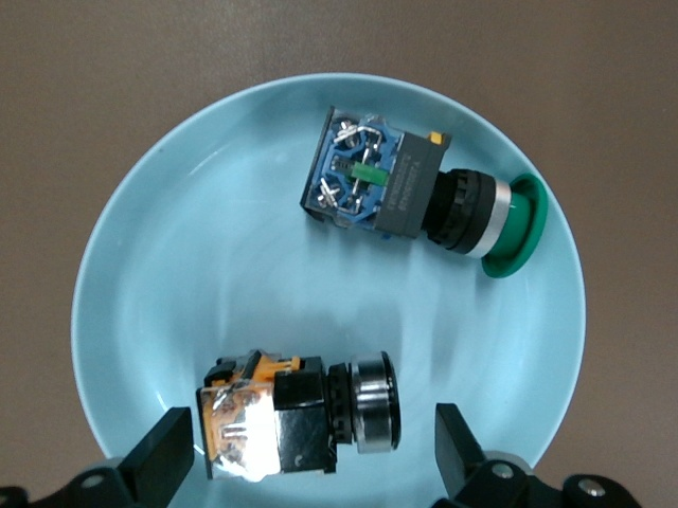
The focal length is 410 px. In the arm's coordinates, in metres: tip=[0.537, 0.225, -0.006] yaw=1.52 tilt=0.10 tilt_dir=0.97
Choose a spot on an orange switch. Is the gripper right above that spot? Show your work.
Orange switch: pixel (291, 416)
Where the gripper would land: (316, 413)
Offset right in the picture ≈ -0.008 m
Offset up in the picture ≈ 0.016 m
Picture right, in the arm's axes = (cos(yaw), sin(yaw)) = (cos(1.52), sin(1.52)) = (0.051, 0.999)
Picture up, in the arm's axes = (-sin(yaw), cos(yaw)) = (-0.999, 0.051)
Move = offset right × picture right + offset up × picture up = -0.008 × (0.051, 0.999) + 0.016 × (-0.999, 0.051) = (-0.016, -0.007) m
Target = tip + move = (0.537, 0.225) + (-0.016, -0.007) = (0.521, 0.218) m
Distance to move = √((-0.016)² + (-0.007)²) = 0.017 m
Lined up (within 0.02 m)? 0.017 < 0.02, so yes
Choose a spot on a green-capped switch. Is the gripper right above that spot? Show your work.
Green-capped switch: pixel (408, 195)
Where the gripper would land: (316, 413)
Offset right in the picture ≈ 0.031 m
Offset up in the picture ≈ 0.086 m
Picture right, in the arm's axes = (cos(yaw), sin(yaw)) = (cos(1.52), sin(1.52)) = (0.051, 0.999)
Picture up, in the arm's axes = (-sin(yaw), cos(yaw)) = (-0.999, 0.051)
Move = offset right × picture right + offset up × picture up = 0.031 × (0.051, 0.999) + 0.086 × (-0.999, 0.051) = (-0.084, 0.035) m
Target = tip + move = (0.537, 0.225) + (-0.084, 0.035) = (0.453, 0.260) m
Distance to move = √((-0.084)² + 0.035²) = 0.091 m
Lined up (within 0.02 m)? 0.091 ≥ 0.02, so no
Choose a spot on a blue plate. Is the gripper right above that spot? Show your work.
Blue plate: pixel (160, 266)
Where the gripper would land: (316, 413)
Offset right in the picture ≈ -0.056 m
Offset up in the picture ≈ 0.061 m
Picture right, in the arm's axes = (cos(yaw), sin(yaw)) = (cos(1.52), sin(1.52)) = (0.051, 0.999)
Picture up, in the arm's axes = (-sin(yaw), cos(yaw)) = (-0.999, 0.051)
Move = offset right × picture right + offset up × picture up = -0.056 × (0.051, 0.999) + 0.061 × (-0.999, 0.051) = (-0.064, -0.053) m
Target = tip + move = (0.537, 0.225) + (-0.064, -0.053) = (0.473, 0.172) m
Distance to move = √((-0.064)² + (-0.053)²) = 0.083 m
Lined up (within 0.02 m)? 0.083 ≥ 0.02, so no
